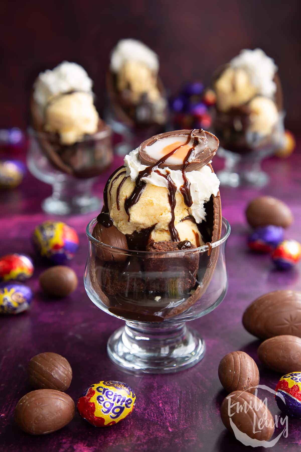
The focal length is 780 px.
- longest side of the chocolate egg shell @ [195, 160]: 5.7 cm.
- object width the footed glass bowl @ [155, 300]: 8.7 cm.
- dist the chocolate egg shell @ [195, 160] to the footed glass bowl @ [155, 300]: 10.1 cm.
